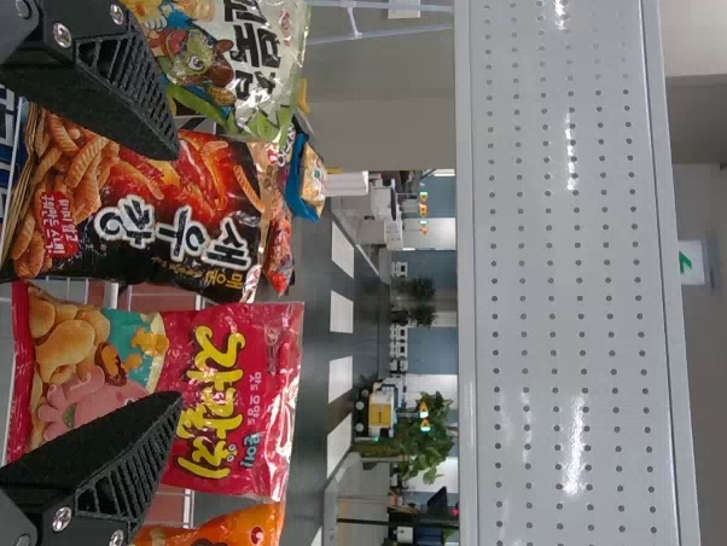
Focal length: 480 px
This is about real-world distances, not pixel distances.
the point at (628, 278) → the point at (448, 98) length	149 cm
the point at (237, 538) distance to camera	40 cm
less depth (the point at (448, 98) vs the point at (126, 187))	the point at (126, 187)
